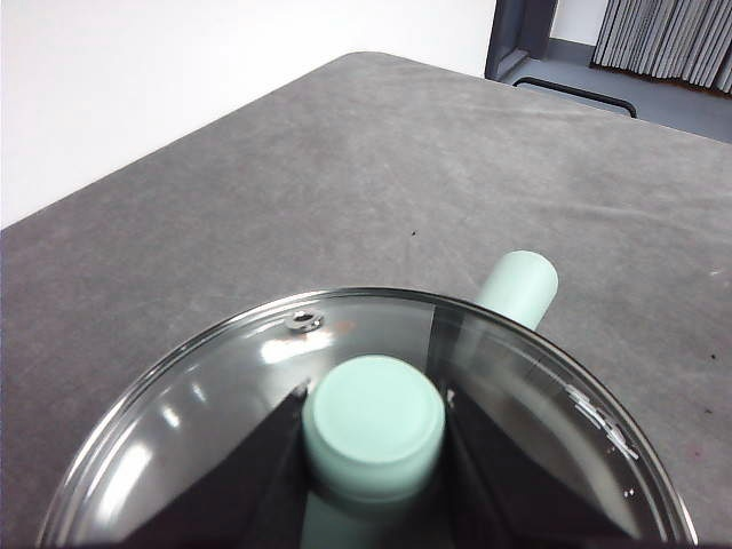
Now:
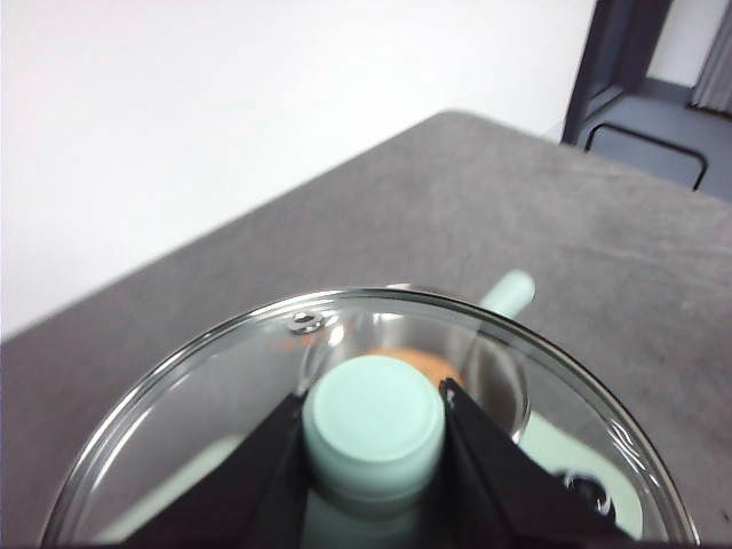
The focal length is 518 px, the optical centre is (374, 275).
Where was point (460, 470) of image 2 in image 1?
on the gripper
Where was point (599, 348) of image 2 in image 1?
[626, 352]
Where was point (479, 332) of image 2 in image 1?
moved
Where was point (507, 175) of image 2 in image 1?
[445, 123]
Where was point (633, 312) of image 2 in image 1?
[653, 292]
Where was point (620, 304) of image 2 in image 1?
[633, 282]
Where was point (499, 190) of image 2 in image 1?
[438, 142]
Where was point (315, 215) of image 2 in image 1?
[178, 193]
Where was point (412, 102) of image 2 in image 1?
[309, 36]
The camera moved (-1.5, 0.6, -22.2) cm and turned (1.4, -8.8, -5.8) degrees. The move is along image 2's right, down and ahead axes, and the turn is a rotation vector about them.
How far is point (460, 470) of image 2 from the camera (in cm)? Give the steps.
In image 1: it moves with the camera, so can't triangulate
Estimated depth: about 9.8 cm
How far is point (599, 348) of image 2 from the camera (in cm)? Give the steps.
In image 1: (626, 352)
Lens distortion: small
Without the rotation = (626, 352) rotated by (-1.4, 8.8, 5.8) degrees = (724, 405)
Shift in x = 724 - 599 = 125 px
Pixels from centre = 724 - 374 = 350 px
Depth = (focal length * move right - pixels from centre * move ahead) / shift = (518 * (-1.5) - 350 * (-22.2)) / 125 = (-777 - (-7770)) / 125 = 6993 / 125 = 55.9 cm
